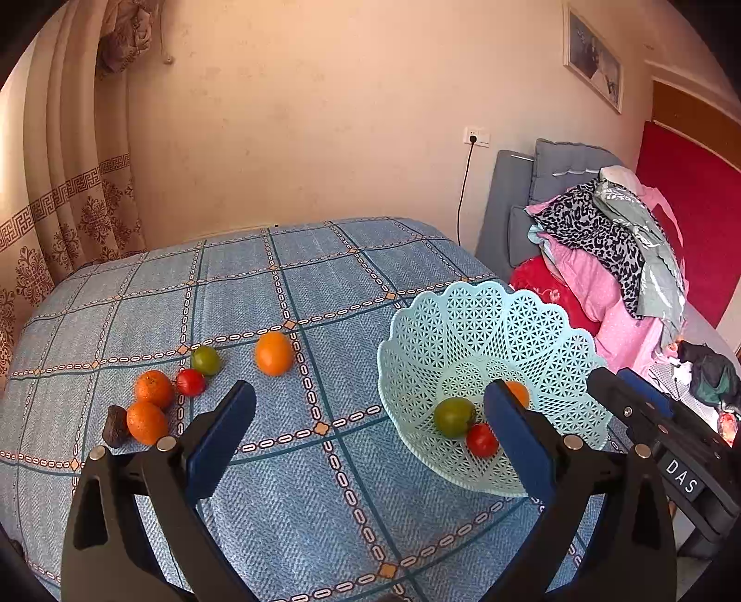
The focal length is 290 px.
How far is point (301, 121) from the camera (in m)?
0.902
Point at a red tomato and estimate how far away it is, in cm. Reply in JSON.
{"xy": [482, 442], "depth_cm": 18.6}
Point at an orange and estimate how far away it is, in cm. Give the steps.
Location: (273, 354)
Edges: (265, 333), (281, 374)
Size in the image = √((281 − 265)² + (374 − 333)²) = 44 px
Actual size ≈ 4.0 cm
Distance = focal length × actual size ÷ size in the image = 290 × 4.0 ÷ 44 = 26.4 cm
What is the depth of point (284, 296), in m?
0.343
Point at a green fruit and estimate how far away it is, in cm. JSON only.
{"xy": [456, 412], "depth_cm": 20.0}
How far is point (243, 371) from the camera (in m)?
0.255
